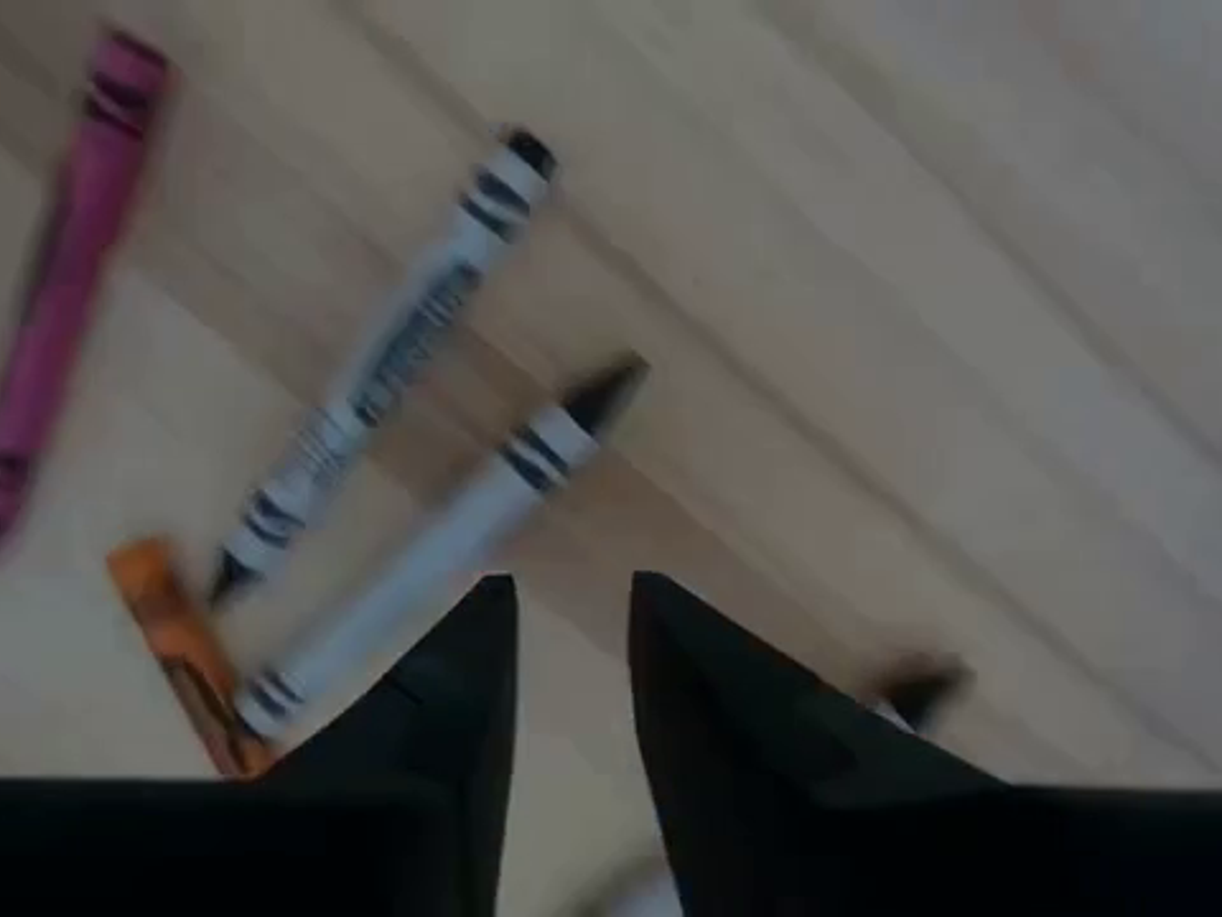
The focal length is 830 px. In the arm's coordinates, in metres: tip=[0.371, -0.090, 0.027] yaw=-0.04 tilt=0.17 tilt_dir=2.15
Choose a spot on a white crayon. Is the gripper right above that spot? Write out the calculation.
White crayon: pixel (507, 189)
Going straight down, the gripper lands at: (574, 529)
Error right in the image: about -0.011 m
Error up in the image: about 0.055 m
Image right, in the arm's axes = (cos(yaw), sin(yaw)) = (cos(-0.04), sin(-0.04)) = (0.999, -0.040)
Image up, in the arm's axes = (-sin(yaw), cos(yaw)) = (0.040, 0.999)
Move = error right * image right + error up * image up = -0.011 * (0.999, -0.040) + 0.055 * (0.040, 0.999) = (-0.009, 0.055) m
New position = tip + move = (0.371, -0.090) + (-0.009, 0.055) = (0.362, -0.035) m
Distance to move = sqrt((-0.009)^2 + 0.055^2) = 0.056 m
Lined up (within 0.02 m)? 0.056 >= 0.02, so no
